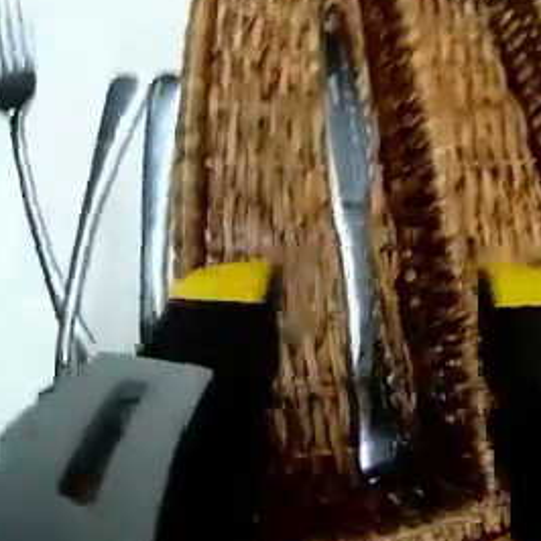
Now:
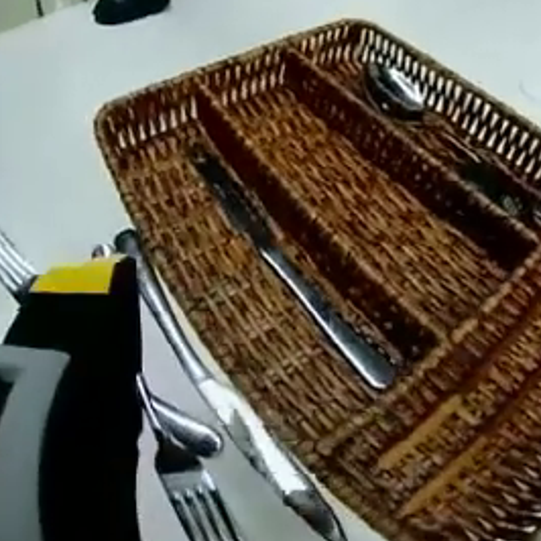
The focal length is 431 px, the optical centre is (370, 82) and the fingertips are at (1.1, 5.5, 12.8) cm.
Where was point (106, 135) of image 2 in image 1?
out of view
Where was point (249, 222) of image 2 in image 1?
[346, 160]
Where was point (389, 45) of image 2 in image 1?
out of view
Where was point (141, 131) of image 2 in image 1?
out of view
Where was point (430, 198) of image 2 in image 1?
out of view
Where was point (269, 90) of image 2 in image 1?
out of view
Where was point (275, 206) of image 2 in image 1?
[397, 156]
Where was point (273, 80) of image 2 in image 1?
out of view
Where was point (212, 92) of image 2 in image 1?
out of view
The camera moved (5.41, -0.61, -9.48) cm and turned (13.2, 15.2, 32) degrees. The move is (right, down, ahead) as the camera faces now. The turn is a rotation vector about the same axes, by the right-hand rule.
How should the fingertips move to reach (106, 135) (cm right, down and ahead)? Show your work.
In image 1: out of view, so can't triangulate
Depth by eye ≈ 25.4 cm
Right of the camera ≈ -18.1 cm
Down from the camera ≈ 3.7 cm
From the fingertips = (right, down, depth) − fingertips = (-18.1, 3.7, 25.4) − (1.1, 5.5, 12.8) = (-19.2, -1.8, 12.6) cm
Between the fingers? no
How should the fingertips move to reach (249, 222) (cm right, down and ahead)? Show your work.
In image 1: (346, 160)
Lens distortion: too large to triangulate
Depth by eye ≈ 25.8 cm
Right of the camera ≈ -7.8 cm
Down from the camera ≈ 9.0 cm
From the fingertips = (right, down, depth) − fingertips = (-7.8, 9.0, 25.8) − (1.1, 5.5, 12.8) = (-8.9, 3.5, 13.0) cm
Between the fingers? no
